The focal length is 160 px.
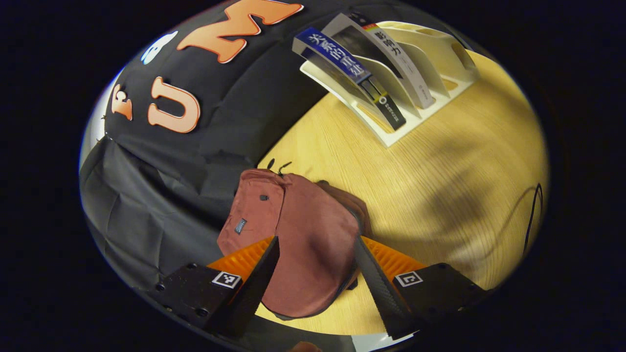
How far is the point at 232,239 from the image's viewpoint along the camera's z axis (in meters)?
0.352

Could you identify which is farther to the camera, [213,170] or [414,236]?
[213,170]

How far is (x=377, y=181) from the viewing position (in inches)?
9.73

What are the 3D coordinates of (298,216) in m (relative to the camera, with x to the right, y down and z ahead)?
(-0.022, 0.068, 0.242)

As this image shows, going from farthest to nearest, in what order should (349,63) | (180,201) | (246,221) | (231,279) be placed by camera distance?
(180,201)
(246,221)
(349,63)
(231,279)

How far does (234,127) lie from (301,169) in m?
0.390

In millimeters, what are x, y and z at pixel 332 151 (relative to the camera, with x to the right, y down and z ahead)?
(51, -77, 371)

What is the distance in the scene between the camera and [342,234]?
0.180 m

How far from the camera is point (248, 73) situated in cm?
38.0

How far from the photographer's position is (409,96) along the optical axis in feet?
0.598

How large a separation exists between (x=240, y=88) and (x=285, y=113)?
21.9 centimetres

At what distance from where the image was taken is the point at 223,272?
68 millimetres

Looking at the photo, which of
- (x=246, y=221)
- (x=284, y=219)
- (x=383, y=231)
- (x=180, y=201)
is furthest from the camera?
(x=180, y=201)

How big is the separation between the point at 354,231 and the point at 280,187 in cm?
18.5

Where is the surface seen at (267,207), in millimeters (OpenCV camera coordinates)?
(-94, 68, 318)

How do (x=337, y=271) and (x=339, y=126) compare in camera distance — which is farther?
(x=339, y=126)

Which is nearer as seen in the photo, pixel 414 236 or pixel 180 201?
pixel 414 236

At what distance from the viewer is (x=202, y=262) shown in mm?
528

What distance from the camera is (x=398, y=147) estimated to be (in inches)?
9.53

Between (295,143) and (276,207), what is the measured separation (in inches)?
12.79

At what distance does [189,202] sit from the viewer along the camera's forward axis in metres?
0.636

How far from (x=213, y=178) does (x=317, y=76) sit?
2.390 ft

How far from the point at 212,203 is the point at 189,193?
6.10 inches
